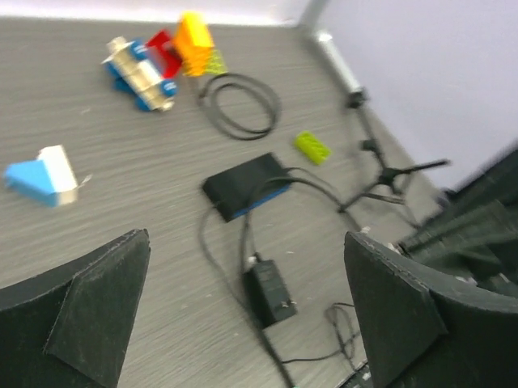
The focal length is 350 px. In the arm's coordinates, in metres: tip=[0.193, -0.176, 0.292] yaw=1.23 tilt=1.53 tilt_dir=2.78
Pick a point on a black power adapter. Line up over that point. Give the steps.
Black power adapter: at (269, 291)
Spot straight below the gripper: (139, 368)
Offset right in the picture: about 0.129 m
Offset up in the picture: about 0.086 m
Picture right, in the arm's axes = (cos(yaw), sin(yaw)) = (cos(1.23), sin(1.23)) = (0.334, 0.942)
Picture up, in the arm's axes = (-sin(yaw), cos(yaw)) = (-0.942, 0.334)
Move = offset right * picture right + offset up * picture up = 0.129 * (0.334, 0.942) + 0.086 * (-0.942, 0.334) = (-0.038, 0.150) m
Target = tip + move = (0.193, -0.176) + (-0.038, 0.150) = (0.155, -0.026) m
Length of the move = sqrt((-0.038)^2 + 0.150^2) = 0.155 m
Lined up to begin with (within 0.02 m)? 0.155 >= 0.02, so no
